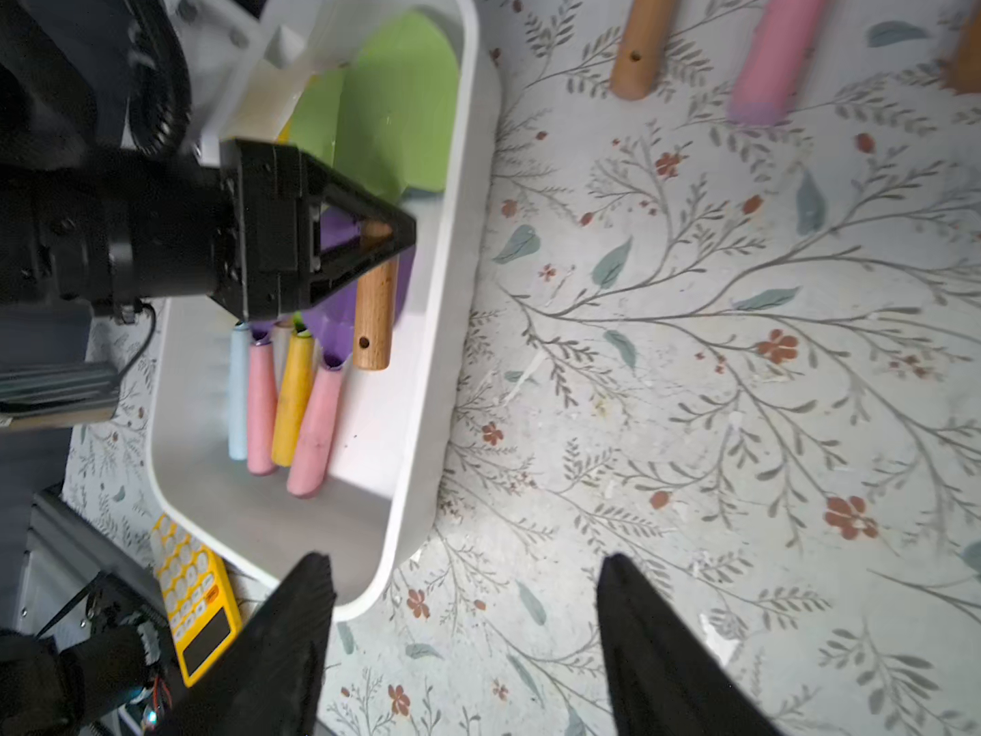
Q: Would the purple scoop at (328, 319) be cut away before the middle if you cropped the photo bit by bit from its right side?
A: no
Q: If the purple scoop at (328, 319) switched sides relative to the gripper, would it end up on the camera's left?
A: no
